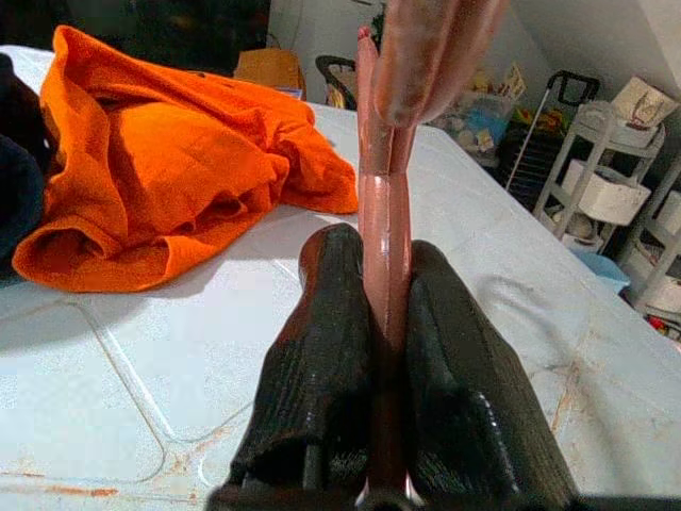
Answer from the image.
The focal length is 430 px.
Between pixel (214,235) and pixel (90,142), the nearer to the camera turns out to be pixel (90,142).
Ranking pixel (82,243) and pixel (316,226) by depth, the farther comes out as pixel (316,226).
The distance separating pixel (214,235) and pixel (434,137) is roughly 516mm.
